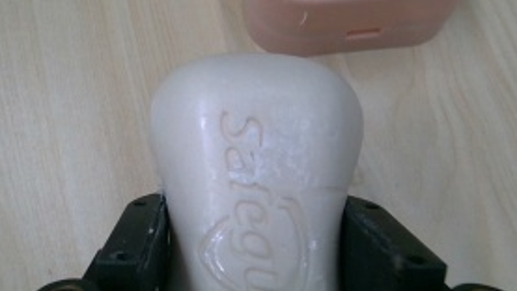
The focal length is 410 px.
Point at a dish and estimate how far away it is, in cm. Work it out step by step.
Position in the image: (357, 13)
Endpoints: (243, 13), (452, 13)
Span in the image = 452 − 243 = 209 px
True span ≈ 7.9 cm
Distance = focal length × true span ÷ span in the image = 410 × 7.9 ÷ 209 = 15.5 cm
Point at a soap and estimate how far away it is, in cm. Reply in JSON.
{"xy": [254, 241], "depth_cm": 7.1}
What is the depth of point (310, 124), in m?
0.074
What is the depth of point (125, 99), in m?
0.167
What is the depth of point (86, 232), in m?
0.154
